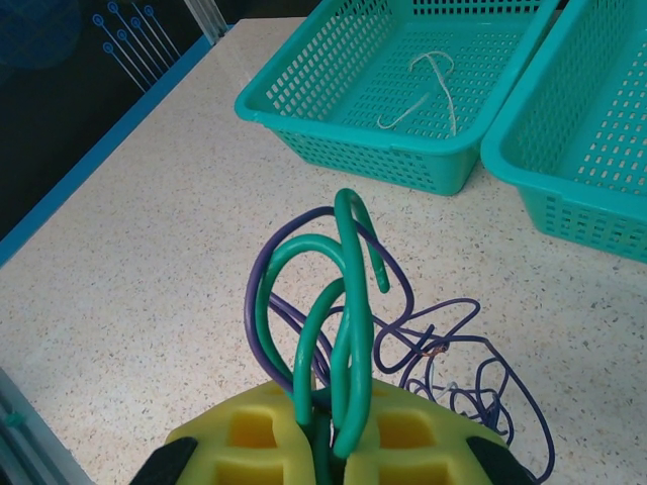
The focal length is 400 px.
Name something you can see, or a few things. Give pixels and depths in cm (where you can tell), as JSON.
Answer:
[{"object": "counter", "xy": [152, 253], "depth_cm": 49.0}, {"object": "purple cable", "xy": [458, 338]}, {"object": "green cable", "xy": [347, 334]}]

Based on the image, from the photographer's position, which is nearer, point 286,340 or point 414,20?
point 286,340

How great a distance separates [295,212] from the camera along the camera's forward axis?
44.5 cm

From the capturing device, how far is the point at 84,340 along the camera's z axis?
0.447 m

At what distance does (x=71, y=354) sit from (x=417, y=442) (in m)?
0.488

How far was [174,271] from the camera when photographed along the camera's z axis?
0.459 m

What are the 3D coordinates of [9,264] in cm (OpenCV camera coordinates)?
(-47.2, 2.6, 58.5)

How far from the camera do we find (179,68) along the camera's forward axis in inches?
31.07

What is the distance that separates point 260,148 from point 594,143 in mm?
380

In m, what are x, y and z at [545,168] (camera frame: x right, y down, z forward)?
(0.189, -0.067, 0.336)

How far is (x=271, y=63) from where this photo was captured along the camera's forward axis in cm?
43.4

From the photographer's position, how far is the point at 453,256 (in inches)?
13.84

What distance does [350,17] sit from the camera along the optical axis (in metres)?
0.496

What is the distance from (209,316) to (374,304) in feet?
0.566

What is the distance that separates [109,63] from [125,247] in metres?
0.405

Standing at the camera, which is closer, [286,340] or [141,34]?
[286,340]

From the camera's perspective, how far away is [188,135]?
24.07 inches

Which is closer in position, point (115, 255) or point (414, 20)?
point (115, 255)
